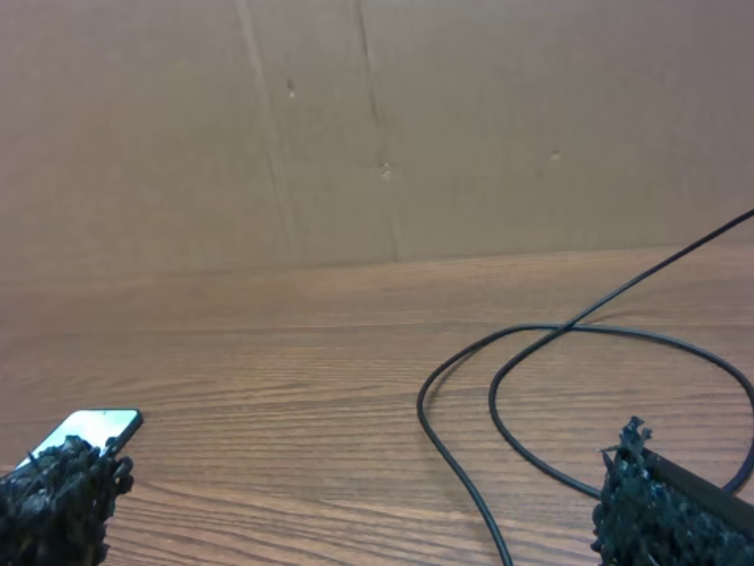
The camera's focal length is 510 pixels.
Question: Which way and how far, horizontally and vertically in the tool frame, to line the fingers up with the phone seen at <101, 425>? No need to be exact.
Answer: left 0.23 m, down 0.22 m

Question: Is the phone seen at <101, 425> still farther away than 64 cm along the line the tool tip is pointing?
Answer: nope

